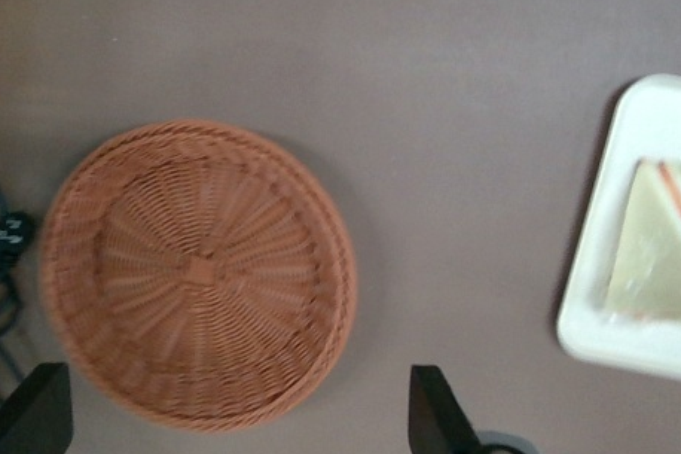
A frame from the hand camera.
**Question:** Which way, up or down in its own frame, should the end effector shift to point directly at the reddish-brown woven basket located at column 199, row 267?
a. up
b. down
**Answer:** b.

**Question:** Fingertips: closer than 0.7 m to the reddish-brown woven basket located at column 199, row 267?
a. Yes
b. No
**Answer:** a.

